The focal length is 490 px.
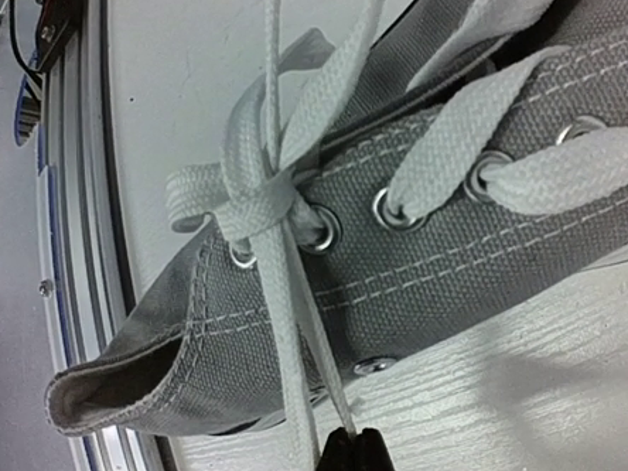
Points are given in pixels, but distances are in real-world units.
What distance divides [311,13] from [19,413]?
391 millimetres

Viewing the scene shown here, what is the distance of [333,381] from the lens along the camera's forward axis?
0.309 ft

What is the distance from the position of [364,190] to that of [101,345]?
0.686 feet

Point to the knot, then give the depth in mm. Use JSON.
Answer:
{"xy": [255, 200], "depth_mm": 85}

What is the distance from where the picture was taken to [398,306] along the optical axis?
0.09 metres

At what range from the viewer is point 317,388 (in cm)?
9.9

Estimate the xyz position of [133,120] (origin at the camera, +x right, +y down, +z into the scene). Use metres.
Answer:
(-0.102, -0.063, 0.257)

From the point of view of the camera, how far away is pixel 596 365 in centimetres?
10.5

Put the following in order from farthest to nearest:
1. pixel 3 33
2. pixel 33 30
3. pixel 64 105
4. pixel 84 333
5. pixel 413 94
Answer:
pixel 3 33 → pixel 33 30 → pixel 64 105 → pixel 84 333 → pixel 413 94

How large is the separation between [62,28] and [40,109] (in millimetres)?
75

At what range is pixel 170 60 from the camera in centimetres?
23.8

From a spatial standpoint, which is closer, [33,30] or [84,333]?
[84,333]

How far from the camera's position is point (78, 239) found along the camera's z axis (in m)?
0.27

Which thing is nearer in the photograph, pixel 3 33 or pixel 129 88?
pixel 129 88

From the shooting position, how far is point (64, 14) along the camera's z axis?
12.39 inches

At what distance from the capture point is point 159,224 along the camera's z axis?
22.9 cm

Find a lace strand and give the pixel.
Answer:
(323, 357)

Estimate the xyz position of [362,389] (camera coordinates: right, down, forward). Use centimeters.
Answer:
(1.5, 4.9, 14.9)

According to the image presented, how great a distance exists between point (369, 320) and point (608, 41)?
0.07 meters
